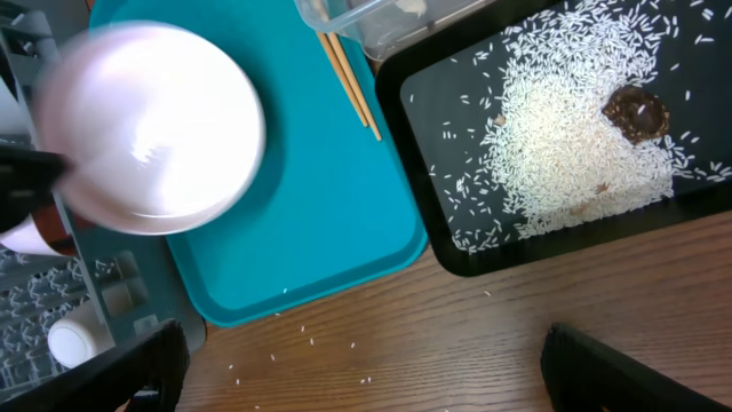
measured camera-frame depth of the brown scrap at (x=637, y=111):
10.1 in
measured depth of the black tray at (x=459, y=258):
12.9 in
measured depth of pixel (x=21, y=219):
10.0 in
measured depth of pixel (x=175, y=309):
17.5 in
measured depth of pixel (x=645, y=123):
10.0 in
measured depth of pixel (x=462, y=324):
13.4 in
